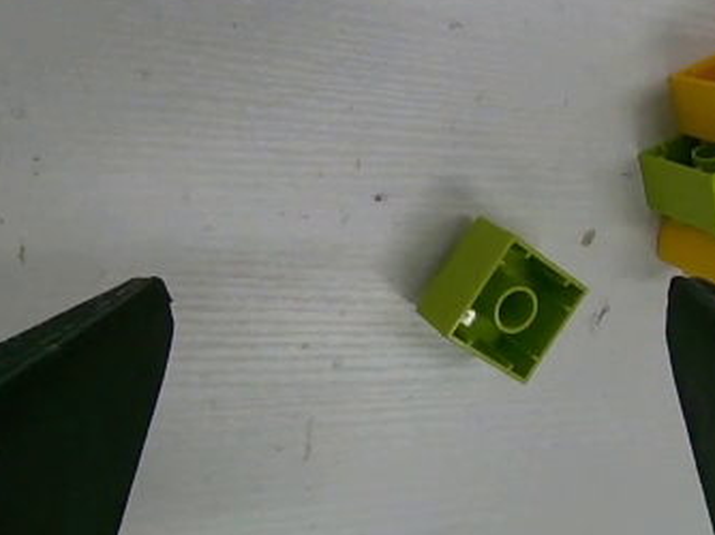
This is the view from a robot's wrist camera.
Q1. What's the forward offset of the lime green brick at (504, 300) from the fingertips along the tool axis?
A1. 1.6 inches

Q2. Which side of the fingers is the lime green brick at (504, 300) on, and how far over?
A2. right by 0.9 inches

